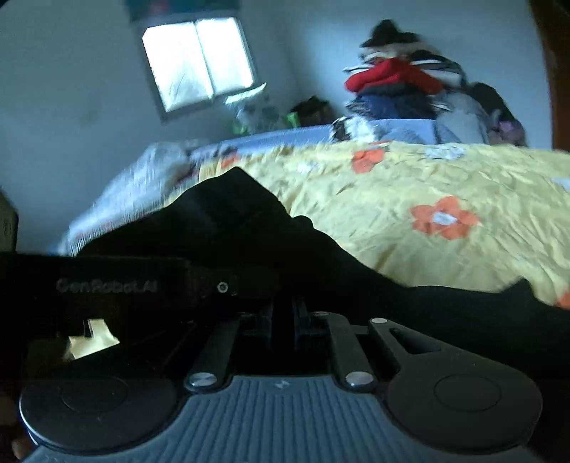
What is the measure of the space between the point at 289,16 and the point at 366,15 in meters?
0.956

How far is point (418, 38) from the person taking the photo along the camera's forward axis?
1577 millimetres

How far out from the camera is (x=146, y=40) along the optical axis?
1.654 m

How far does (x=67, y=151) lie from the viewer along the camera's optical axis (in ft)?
4.847

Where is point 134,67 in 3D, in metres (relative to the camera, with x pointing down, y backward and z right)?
(-1.451, -1.656, -1.250)

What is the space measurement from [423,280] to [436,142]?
79.7 centimetres

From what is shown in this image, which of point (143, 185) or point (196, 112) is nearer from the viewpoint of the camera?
point (143, 185)

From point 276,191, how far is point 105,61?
2.208 m

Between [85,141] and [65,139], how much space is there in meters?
0.190

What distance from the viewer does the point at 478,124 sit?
1.308 metres

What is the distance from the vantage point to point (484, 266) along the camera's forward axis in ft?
0.690

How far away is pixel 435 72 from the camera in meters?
1.422

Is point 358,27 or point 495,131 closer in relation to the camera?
point 495,131

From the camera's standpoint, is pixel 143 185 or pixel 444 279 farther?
pixel 143 185

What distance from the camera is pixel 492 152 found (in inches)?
16.93

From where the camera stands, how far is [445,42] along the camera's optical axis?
146.1 centimetres

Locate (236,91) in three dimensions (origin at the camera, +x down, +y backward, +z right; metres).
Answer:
(-1.462, -2.349, -0.454)

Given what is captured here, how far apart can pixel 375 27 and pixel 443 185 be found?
2.046 meters

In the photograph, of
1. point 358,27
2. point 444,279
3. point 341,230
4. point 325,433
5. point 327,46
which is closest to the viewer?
point 325,433

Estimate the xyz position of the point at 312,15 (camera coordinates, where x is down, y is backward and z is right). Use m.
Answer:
(-2.363, -2.087, 0.328)

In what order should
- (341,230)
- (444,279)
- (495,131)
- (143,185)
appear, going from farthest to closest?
(495,131), (143,185), (341,230), (444,279)

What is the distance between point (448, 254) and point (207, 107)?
7.992ft

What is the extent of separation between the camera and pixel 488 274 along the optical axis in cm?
19.9
